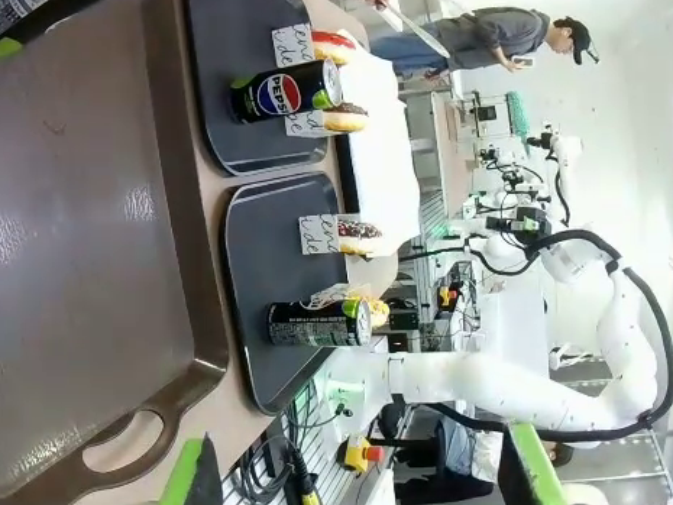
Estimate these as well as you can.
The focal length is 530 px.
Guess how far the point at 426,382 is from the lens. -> By my estimate, the point at 426,382 is 1071mm from the camera.
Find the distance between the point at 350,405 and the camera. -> Measured from the camera, the point at 350,405 is 1151mm away.
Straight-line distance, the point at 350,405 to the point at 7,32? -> In the real scene, the point at 350,405 and the point at 7,32 are separated by 1053mm, point to point.
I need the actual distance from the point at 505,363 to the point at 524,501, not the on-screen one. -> The direct distance between the point at 505,363 and the point at 524,501 works out to 991mm.
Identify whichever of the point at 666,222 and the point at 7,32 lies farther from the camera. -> Comparing the point at 7,32 and the point at 666,222, the more distant object is the point at 666,222.
